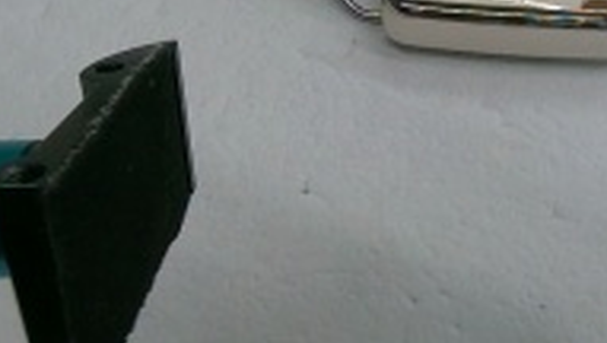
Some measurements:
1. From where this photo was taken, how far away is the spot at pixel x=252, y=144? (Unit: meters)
0.155 m.
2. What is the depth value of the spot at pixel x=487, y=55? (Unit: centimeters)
16.7 cm.
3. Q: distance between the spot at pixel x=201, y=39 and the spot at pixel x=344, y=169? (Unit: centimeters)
5.2 cm.
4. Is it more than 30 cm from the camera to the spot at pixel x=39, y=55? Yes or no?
No.
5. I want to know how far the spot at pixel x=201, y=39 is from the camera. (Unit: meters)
0.173 m.
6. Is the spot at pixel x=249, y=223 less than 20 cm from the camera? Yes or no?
Yes.
